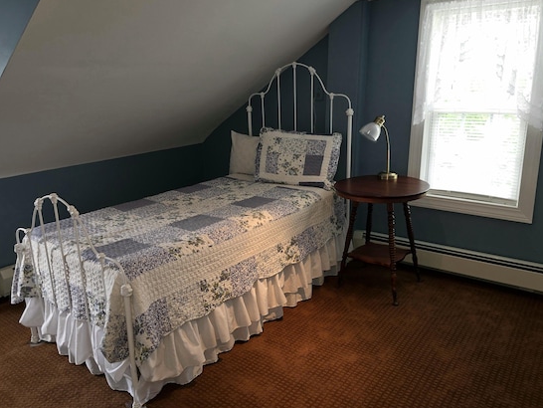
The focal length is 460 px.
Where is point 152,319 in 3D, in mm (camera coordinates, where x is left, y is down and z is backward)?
(530, 517, -2066)

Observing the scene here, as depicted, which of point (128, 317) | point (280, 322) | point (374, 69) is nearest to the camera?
point (128, 317)

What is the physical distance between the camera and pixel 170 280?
217 centimetres

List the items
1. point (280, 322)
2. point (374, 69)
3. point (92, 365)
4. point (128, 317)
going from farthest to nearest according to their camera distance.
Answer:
1. point (374, 69)
2. point (280, 322)
3. point (92, 365)
4. point (128, 317)

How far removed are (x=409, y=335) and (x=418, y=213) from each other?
108cm

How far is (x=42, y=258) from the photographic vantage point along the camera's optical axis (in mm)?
2406

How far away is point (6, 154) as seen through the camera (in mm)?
2822

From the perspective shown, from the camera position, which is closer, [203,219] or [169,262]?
[169,262]

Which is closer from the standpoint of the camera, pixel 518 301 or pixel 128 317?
pixel 128 317

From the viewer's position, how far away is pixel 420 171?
3.37 meters

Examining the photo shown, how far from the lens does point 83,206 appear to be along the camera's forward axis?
11.7 feet

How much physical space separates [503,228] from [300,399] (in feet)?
6.13

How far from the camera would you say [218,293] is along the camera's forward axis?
2.40 metres

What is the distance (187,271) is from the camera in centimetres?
225

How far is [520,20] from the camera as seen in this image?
2770mm

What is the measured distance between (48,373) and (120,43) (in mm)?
1744

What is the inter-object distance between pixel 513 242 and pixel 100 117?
2.85 meters

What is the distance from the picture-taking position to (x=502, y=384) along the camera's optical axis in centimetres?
225

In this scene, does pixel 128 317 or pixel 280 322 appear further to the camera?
pixel 280 322

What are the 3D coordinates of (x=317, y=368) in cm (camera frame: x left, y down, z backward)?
(-24, 84, -238)

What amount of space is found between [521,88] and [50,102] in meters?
2.79

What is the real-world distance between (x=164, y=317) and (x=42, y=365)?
0.85 metres

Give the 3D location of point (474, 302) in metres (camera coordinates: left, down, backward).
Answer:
(-1.33, 0.64, -3.03)
